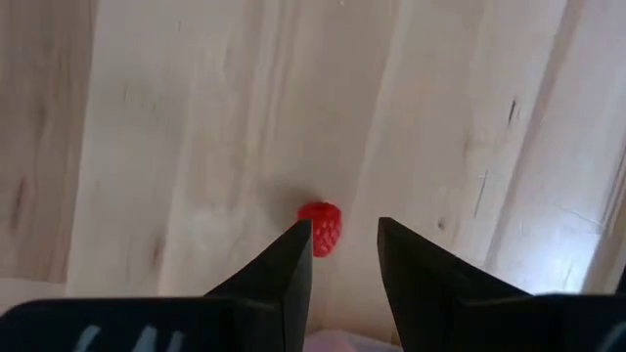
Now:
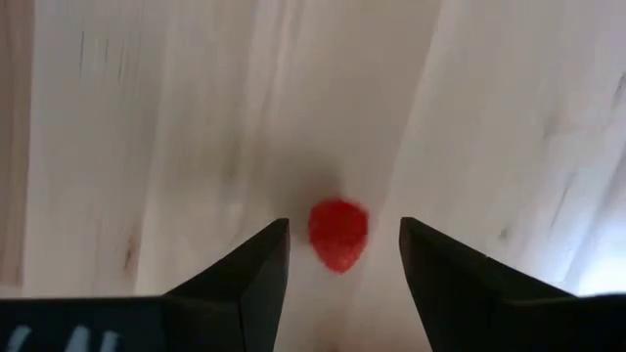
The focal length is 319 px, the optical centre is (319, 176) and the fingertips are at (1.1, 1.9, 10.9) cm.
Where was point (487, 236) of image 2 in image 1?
[430, 226]
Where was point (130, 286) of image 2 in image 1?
[156, 278]
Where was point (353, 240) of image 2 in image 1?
[331, 231]
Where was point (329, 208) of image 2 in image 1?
[311, 208]
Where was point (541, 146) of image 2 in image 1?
[461, 159]
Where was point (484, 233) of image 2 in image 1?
[428, 223]
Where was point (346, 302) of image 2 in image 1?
[328, 281]
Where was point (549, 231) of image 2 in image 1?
[472, 222]
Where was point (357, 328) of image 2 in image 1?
[337, 302]
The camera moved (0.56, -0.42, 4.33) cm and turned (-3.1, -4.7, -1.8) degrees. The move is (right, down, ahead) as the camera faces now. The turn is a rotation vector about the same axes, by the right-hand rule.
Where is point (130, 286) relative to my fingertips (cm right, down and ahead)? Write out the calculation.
Match in image 1: (156, 278)
Lens distortion: small
With the camera's turn undone = (156, 278) rotated by (3.1, 4.7, 1.8) degrees = (187, 251)
Shift in x = 187 - 130 = 57 px
Pixels from centre = 187 - 319 = -132 px
Depth = (focal length * move right - pixels from centre * move ahead) / shift = (319 * 0.56 - (-132) * 4.33) / 57 = (178.64 - (-571.56)) / 57 = 750.2 / 57 = 13.2 cm
Right of the camera = (x - centre x) * depth / focal length = (130 - 319) * 13.2 / 319 = -7.8 cm
Down from the camera = (y - centre y) * depth / focal length = (286 - 176) * 13.2 / 319 = 4.6 cm
From the fingertips = (right, down, depth) - fingertips = (-7.8, 4.6, 13.2) - (1.1, 1.9, 10.9) = (-8.9, 2.7, 2.3) cm
If I closed now, would that point be between the fingertips? no
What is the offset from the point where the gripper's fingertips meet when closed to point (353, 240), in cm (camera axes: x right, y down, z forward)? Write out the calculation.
Match in image 1: (331, 231)
Lens distortion: small
With the camera's turn undone = (331, 231) rotated by (3.1, 4.7, 1.8) degrees = (356, 214)
Shift in y = 214 - 240 = -26 px
Pixels from centre = 214 - 176 = 38 px
Depth = (focal length * move down - pixels from centre * move ahead) / shift = (319 * (-0.42) - 38 * 4.33) / (-26) = (-133.98 - 164.54) / (-26) = -298.52 / (-26) = 11.5 cm
Right of the camera = (x - centre x) * depth / focal length = (353 - 319) * 11.5 / 319 = 1.2 cm
Down from the camera = (y - centre y) * depth / focal length = (240 - 176) * 11.5 / 319 = 2.3 cm
From the fingertips = (right, down, depth) - fingertips = (1.2, 2.3, 11.5) - (1.1, 1.9, 10.9) = (0.1, 0.4, 0.6) cm
If I closed now, would that point be between the fingertips? yes
